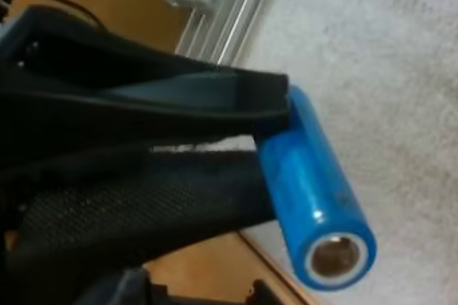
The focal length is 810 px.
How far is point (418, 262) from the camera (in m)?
0.45
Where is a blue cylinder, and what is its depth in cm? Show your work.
Position in the image: (330, 240)
Endpoints: (276, 206), (343, 174)
Size in the image = √((343 - 276)² + (206 - 174)²) = 74 px
True size ≈ 1.7 cm
Distance = focal length × true size / size in the image = 810 × 1.7 / 74 = 18.6 cm
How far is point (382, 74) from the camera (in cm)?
51.3
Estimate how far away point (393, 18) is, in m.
0.52
